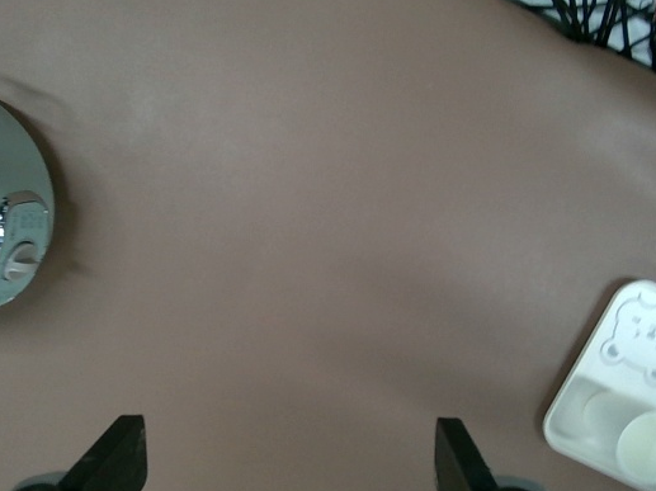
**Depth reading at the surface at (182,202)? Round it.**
0.54 metres.

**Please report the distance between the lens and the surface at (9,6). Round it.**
0.51 metres.

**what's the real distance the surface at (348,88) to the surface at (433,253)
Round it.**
0.20 metres.

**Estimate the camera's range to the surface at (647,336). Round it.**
0.57 metres.

